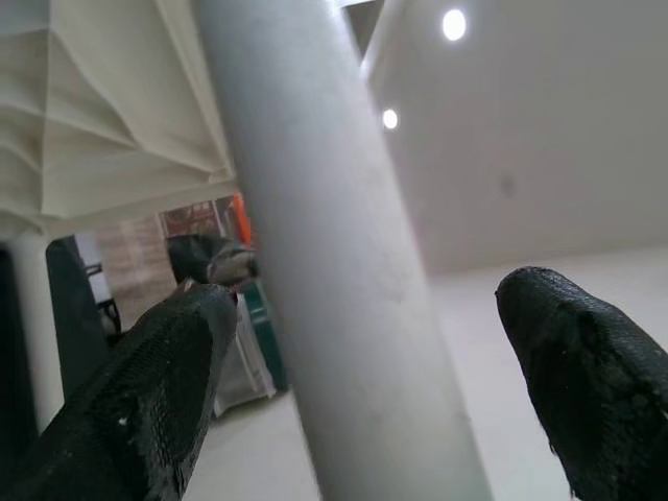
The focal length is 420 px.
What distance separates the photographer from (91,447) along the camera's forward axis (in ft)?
0.188

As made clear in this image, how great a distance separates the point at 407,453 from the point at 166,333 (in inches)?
1.82

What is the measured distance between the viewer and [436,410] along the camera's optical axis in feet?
0.254

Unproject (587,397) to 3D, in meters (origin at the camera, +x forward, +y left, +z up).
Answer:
(0.067, -0.040, -0.024)

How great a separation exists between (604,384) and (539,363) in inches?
0.74

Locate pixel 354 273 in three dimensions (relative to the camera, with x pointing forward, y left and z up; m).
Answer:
(0.075, -0.003, -0.005)

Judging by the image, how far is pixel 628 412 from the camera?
6.0 cm

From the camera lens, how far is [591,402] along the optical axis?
0.218 feet

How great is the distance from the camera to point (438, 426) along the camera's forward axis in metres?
0.077

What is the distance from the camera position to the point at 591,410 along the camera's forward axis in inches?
2.61

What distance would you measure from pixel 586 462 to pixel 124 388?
0.074m

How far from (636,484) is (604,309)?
2.6 cm

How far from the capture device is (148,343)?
0.071 metres

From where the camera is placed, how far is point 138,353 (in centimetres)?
6.9

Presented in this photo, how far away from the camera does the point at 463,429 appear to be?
8.2 cm

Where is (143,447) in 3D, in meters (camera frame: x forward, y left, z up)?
(0.062, 0.028, -0.029)

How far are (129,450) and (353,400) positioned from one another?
3.5 centimetres
